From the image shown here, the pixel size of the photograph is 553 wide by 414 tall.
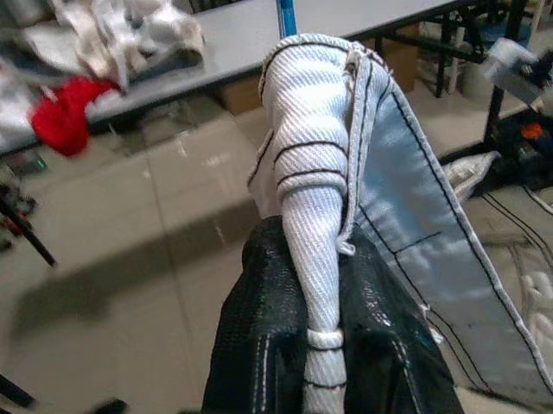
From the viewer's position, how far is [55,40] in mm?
664

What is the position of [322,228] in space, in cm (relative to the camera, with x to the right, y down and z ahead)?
(0.8, 0.4, 6.5)

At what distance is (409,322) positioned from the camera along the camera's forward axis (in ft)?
0.194

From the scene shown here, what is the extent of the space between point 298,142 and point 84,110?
0.615 meters

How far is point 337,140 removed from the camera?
0.071m

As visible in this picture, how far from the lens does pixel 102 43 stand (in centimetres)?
65.4

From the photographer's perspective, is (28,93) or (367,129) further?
(28,93)

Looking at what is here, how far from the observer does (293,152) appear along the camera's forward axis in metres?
0.069

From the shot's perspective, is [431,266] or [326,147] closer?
[326,147]

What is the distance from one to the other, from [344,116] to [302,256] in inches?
1.26

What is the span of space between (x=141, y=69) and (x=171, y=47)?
0.070 meters

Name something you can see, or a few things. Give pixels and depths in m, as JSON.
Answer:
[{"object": "cloth", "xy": [320, 172], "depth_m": 0.067}]

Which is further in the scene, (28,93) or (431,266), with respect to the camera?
(28,93)

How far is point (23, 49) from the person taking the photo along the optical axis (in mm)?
628

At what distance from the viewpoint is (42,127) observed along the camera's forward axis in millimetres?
542

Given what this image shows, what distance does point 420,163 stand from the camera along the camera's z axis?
0.100m

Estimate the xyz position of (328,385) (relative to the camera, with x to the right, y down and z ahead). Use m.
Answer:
(0.009, 0.031, 0.061)
